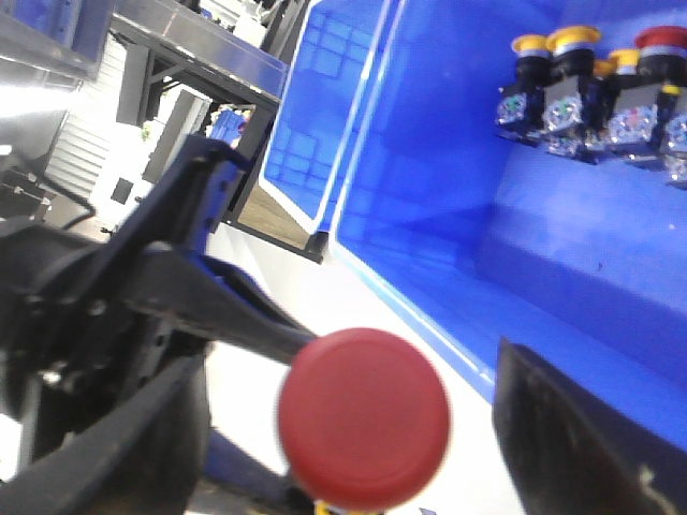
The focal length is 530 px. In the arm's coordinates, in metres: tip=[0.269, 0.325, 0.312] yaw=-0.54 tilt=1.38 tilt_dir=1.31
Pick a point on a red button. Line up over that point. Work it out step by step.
Red button: at (363, 405)
Where the gripper would land: (353, 390)
Gap right in the image ~ 0.002 m
Gap up in the image ~ -0.006 m
Image right, in the arm's axes = (cos(yaw), sin(yaw)) = (cos(-0.54), sin(-0.54)) = (0.858, -0.514)
Image up, in the arm's axes = (-sin(yaw), cos(yaw)) = (0.514, 0.858)
Move = gap right * image right + gap up * image up = 0.002 * (0.858, -0.514) + (-0.006) * (0.514, 0.858) = (-0.001, -0.006) m
Target = tip + move = (0.269, 0.325) + (-0.001, -0.006) = (0.268, 0.319) m
Distance to move = sqrt((-0.001)**2 + (-0.006)**2) = 0.006 m
Lined up before moving (within 0.02 m)? 0.006 < 0.02, so yes
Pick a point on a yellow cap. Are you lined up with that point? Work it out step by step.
Yellow cap: at (575, 32)
Where the gripper would land: (353, 390)
Gap right in the image ~ 0.064 m
Gap up in the image ~ 0.342 m
Image right, in the arm's axes = (cos(yaw), sin(yaw)) = (cos(-0.54), sin(-0.54)) = (0.858, -0.514)
Image up, in the arm's axes = (-sin(yaw), cos(yaw)) = (0.514, 0.858)
Move = gap right * image right + gap up * image up = 0.064 * (0.858, -0.514) + 0.342 * (0.514, 0.858) = (0.231, 0.261) m
Target = tip + move = (0.269, 0.325) + (0.231, 0.261) = (0.500, 0.586) m
Distance to move = sqrt(0.231**2 + 0.261**2) = 0.349 m
Lined up (within 0.02 m)? 0.349 >= 0.02, so no
